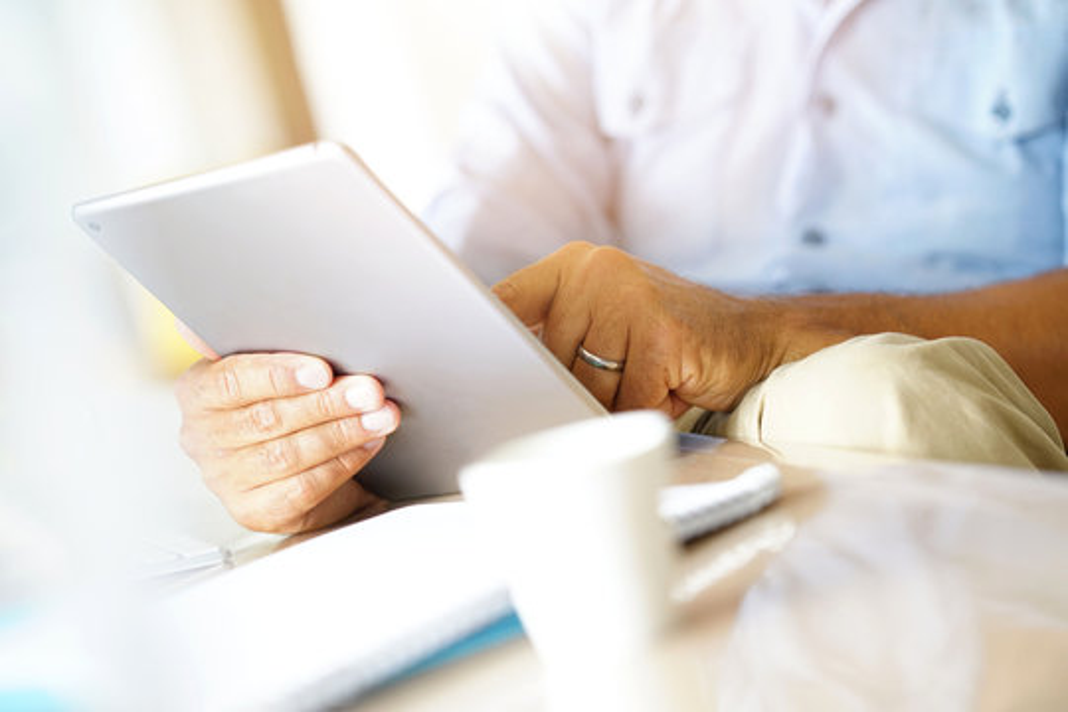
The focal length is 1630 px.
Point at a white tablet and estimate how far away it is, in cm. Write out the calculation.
Position in the image: (343, 301)
Opposite edges: (86, 202), (604, 412)
Size in pixels = √((604 − 86)² + (412 − 202)²) = 559 px
Physical size ≈ 26.0 cm
Depth = focal length × physical size / size in pixels = 1630 × 26.0 / 559 = 75.8 cm
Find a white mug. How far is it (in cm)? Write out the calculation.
Position in the image: (582, 534)
Opposite edges: (570, 426), (596, 663)
Size in pixels = √((596 − 570)² + (663 − 426)²) = 238 px
Physical size ≈ 8.0 cm
Depth = focal length × physical size / size in pixels = 1630 × 8.0 / 238 = 54.8 cm
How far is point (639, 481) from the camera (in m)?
0.538
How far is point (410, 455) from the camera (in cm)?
84.3
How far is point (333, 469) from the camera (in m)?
0.852
